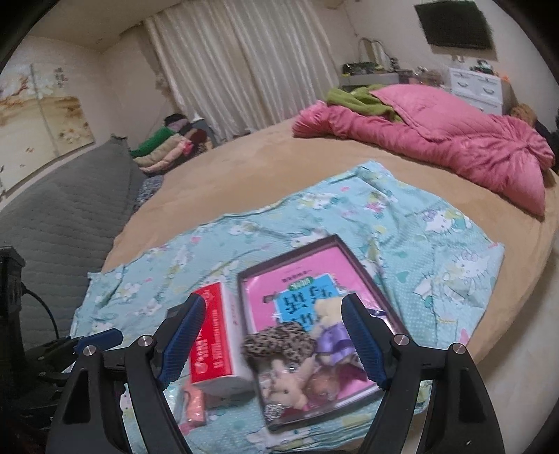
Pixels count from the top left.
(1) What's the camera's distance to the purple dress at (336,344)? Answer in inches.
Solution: It's about 8.5 inches away.
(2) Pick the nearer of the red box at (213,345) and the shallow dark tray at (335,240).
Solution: the red box
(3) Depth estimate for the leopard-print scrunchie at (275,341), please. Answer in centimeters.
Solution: 26.1 centimeters from the camera.
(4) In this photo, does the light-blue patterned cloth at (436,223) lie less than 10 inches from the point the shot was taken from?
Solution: no
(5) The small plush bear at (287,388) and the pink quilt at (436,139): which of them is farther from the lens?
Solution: It's the pink quilt.
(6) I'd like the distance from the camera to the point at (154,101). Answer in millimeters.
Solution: Close to 2005 millimeters.
